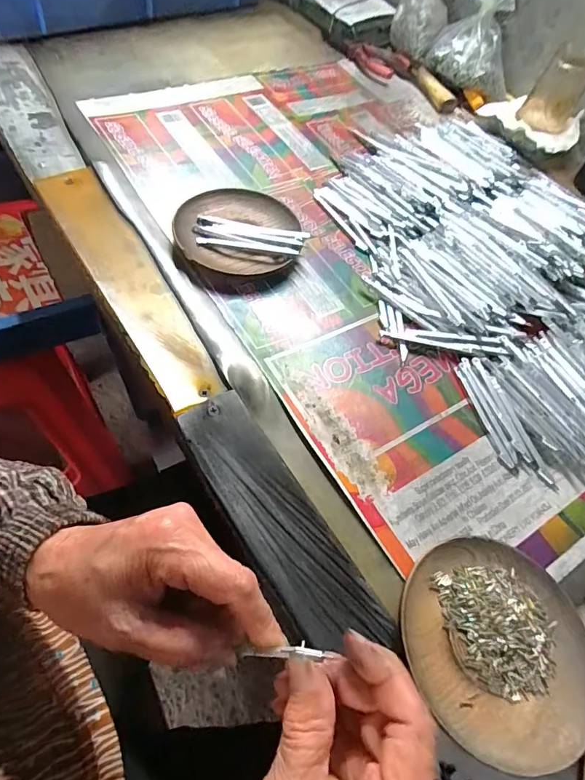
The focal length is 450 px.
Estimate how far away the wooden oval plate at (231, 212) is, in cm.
41.6
